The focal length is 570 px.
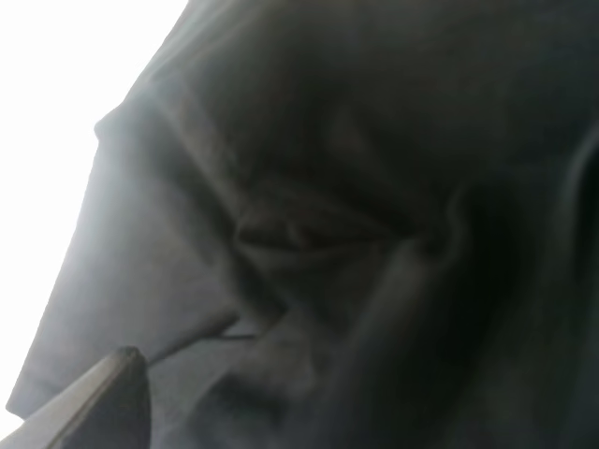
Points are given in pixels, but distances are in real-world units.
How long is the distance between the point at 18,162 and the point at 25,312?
2.18 inches

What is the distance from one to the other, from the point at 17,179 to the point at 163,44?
6.6cm

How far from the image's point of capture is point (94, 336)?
201 mm

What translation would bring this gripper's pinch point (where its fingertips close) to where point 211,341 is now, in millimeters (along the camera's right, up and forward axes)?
(-35, -9, 70)

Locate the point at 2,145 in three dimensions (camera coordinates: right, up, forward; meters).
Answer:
(-0.093, 0.026, 0.177)

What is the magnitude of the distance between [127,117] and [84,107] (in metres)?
0.013

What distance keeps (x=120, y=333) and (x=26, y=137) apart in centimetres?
7.2

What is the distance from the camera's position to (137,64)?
6.38 inches

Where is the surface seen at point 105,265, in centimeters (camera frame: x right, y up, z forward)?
(-6.6, -1.2, 19.0)

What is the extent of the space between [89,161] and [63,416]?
10.2cm

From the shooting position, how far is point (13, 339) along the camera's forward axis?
20.5 cm

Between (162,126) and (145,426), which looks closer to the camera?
(145,426)

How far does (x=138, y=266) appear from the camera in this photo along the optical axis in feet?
0.618

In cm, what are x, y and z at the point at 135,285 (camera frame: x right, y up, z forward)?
(-5.7, -1.9, 19.1)

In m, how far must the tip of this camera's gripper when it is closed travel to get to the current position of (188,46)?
0.095

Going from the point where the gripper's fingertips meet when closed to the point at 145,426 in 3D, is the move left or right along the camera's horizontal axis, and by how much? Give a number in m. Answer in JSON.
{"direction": "left", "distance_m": 0.037}

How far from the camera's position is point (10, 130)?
0.574 ft

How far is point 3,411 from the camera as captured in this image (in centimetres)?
21.9

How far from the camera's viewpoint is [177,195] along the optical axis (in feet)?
0.575

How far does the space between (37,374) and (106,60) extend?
12.0cm

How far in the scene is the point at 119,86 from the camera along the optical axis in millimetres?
165

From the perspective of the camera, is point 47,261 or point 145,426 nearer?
point 145,426

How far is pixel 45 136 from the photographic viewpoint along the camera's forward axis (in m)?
0.175
